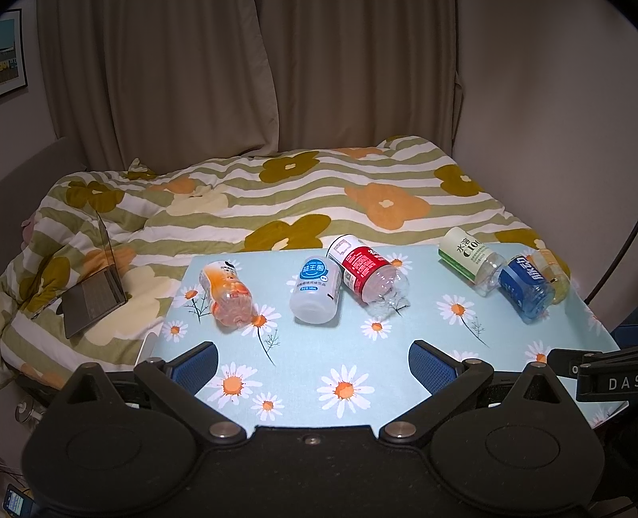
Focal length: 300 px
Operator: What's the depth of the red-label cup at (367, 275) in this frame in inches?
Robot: 14.9 inches, roughly.
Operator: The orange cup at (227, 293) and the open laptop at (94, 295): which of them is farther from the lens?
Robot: The open laptop is more distant.
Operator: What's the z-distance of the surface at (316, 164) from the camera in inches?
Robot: Looks like 43.8 inches.
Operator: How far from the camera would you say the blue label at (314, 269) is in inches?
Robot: It's about 15.0 inches away.
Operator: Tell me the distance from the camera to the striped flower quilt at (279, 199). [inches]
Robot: The camera is 39.8 inches from the striped flower quilt at (279, 199).
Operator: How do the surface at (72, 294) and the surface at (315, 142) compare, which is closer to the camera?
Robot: That would be the surface at (72, 294).
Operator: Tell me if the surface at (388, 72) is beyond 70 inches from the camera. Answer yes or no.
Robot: No
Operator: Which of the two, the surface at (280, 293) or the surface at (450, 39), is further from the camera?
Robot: My answer is the surface at (450, 39).
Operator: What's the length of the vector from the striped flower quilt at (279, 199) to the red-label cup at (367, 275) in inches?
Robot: Just about 28.0 inches.
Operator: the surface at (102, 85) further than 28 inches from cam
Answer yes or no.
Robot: Yes
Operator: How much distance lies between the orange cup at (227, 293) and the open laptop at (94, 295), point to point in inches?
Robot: Somewhere around 25.0 inches.
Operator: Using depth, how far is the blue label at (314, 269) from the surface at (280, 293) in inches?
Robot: approx 3.2 inches
